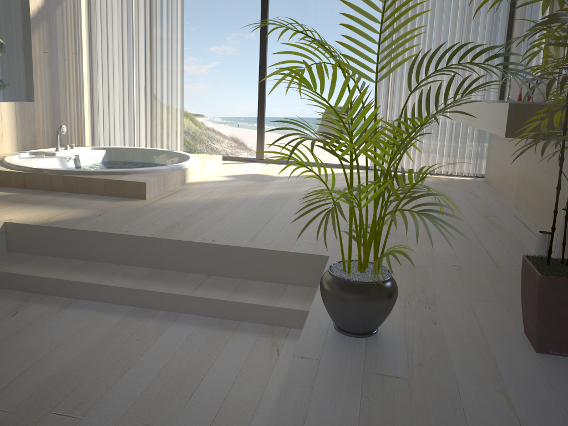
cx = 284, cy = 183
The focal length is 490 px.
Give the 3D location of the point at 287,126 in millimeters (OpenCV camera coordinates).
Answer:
(115, -1805, 15607)

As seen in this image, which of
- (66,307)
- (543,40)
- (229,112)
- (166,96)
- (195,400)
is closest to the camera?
(195,400)

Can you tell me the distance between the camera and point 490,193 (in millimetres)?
4246

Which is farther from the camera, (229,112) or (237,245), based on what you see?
(229,112)

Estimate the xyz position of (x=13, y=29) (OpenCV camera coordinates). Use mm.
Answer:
(-2530, -1445, 4595)

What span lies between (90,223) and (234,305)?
1094 millimetres

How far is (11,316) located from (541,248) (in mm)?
2557

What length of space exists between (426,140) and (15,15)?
416cm

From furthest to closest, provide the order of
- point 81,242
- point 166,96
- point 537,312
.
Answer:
point 166,96 > point 81,242 > point 537,312

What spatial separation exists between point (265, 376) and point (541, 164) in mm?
2338

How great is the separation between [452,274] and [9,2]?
14.8 feet

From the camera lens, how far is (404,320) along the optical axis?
175 cm

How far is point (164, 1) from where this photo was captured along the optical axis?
5.31 meters

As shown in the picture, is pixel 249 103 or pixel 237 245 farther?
pixel 249 103

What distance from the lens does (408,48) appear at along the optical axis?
1452 millimetres

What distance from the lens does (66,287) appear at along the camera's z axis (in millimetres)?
2422

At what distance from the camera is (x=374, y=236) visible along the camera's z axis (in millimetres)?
1585

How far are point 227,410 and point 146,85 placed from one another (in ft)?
14.8

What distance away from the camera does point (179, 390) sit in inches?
67.7

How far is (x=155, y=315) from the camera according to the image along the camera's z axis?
7.48 ft

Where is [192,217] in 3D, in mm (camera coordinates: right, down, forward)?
(-562, 210, 3023)

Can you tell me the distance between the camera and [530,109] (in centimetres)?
247

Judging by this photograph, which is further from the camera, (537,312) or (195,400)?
(195,400)
